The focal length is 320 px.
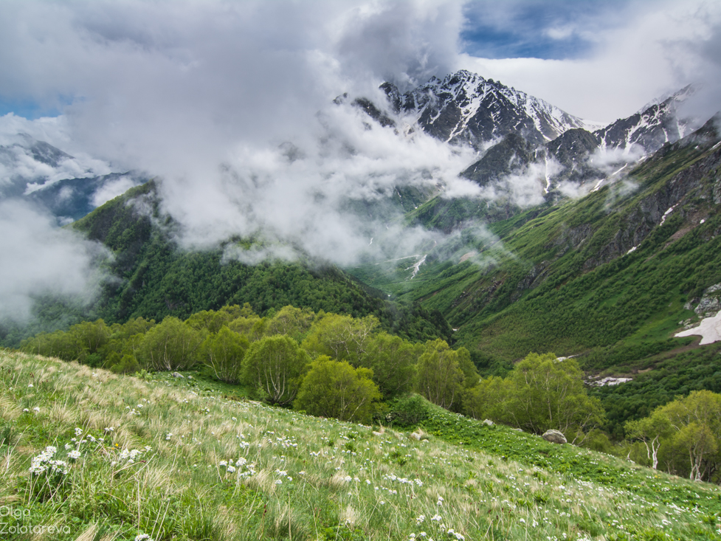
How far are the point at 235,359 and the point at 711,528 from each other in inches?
2024

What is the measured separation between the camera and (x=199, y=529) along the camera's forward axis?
9.32 feet

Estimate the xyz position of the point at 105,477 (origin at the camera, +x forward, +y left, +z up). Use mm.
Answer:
(3078, 2593, -2133)

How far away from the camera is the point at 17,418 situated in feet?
15.1

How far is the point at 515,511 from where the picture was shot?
6336 millimetres

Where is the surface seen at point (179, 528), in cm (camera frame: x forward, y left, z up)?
(278, 165, -237)

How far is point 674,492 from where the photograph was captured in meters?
15.5

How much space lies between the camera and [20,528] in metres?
2.22

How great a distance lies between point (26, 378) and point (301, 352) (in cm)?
3813

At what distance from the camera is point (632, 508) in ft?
31.7

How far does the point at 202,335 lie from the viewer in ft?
223

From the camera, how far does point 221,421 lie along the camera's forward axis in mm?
9105

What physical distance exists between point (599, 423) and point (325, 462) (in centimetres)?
5568

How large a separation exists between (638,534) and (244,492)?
798 centimetres

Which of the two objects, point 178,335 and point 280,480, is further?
point 178,335

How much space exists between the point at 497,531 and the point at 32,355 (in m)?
20.0

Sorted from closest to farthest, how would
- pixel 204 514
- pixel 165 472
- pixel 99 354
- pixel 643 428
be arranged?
pixel 204 514 < pixel 165 472 < pixel 643 428 < pixel 99 354

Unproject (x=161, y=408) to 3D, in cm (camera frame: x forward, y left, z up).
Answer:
(846, 550, -388)

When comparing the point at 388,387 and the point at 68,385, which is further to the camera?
the point at 388,387

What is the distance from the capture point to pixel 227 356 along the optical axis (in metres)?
50.0

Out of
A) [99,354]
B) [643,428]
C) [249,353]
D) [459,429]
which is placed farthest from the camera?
[99,354]

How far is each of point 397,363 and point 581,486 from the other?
130ft

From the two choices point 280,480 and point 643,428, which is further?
point 643,428
